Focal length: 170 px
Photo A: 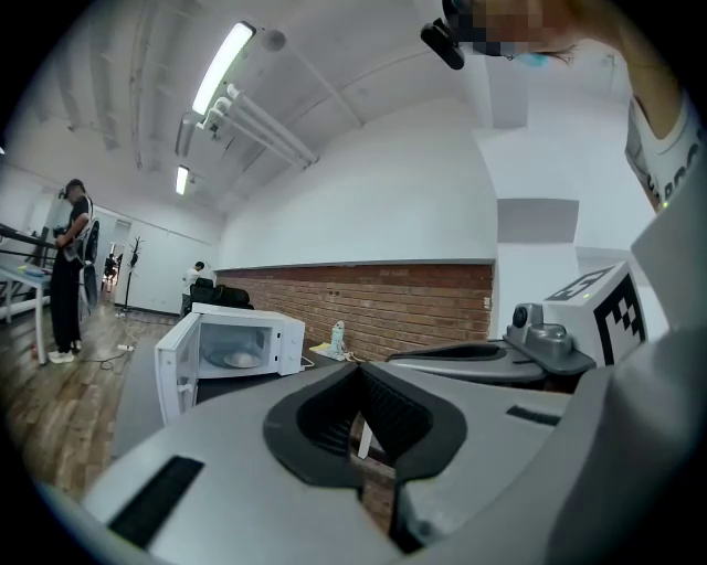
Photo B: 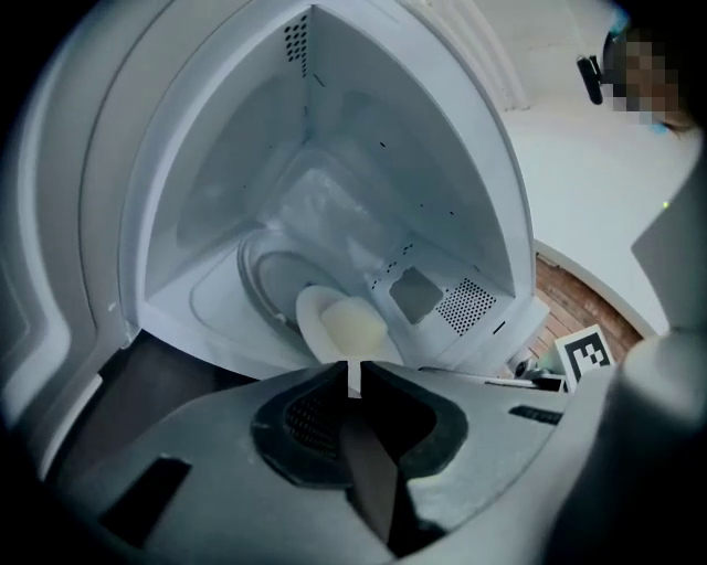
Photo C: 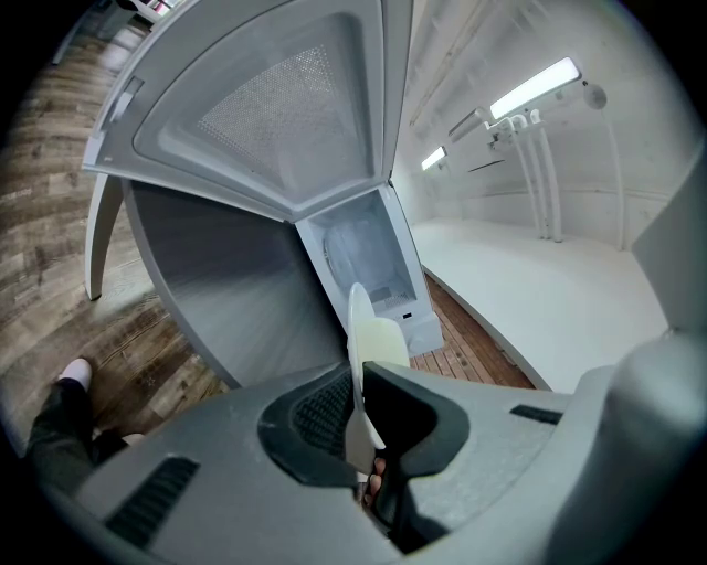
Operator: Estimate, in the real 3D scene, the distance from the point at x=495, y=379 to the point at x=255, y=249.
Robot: 1.10 m
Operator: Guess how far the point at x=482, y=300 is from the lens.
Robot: 1.00 m
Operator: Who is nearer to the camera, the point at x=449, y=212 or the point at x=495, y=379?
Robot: the point at x=495, y=379
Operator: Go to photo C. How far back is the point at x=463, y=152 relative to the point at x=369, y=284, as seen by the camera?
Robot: 1.48 m
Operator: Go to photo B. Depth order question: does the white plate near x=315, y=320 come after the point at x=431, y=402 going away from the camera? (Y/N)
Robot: Y
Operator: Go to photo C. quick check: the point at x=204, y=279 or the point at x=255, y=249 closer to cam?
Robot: the point at x=204, y=279
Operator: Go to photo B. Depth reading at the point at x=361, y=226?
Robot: 0.34 m
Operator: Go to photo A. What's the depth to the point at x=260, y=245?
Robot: 2.15 m
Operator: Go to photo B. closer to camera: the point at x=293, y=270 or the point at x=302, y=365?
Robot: the point at x=302, y=365
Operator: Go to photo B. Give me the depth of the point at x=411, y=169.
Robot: 0.15 m
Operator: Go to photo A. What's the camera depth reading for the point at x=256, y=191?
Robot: 2.93 m
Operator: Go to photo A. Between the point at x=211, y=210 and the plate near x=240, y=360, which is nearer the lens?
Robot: the plate near x=240, y=360
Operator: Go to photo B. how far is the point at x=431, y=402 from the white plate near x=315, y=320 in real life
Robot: 0.12 m
